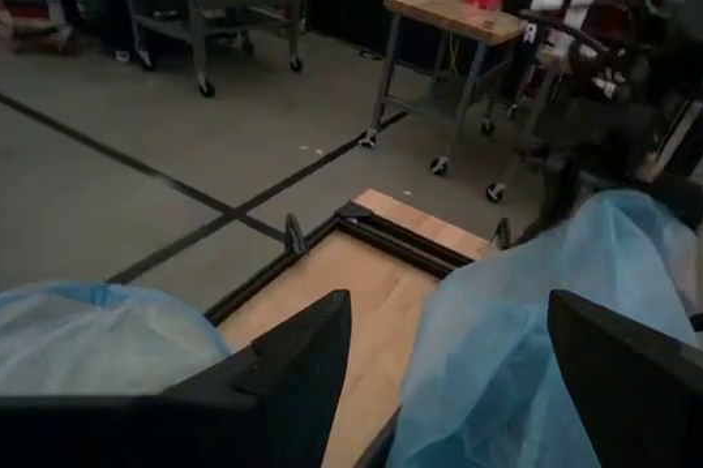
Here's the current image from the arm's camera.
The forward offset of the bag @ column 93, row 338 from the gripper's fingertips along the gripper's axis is 24.3 cm.
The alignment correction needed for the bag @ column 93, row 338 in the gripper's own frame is 31.9 cm to the left and 17.2 cm down.
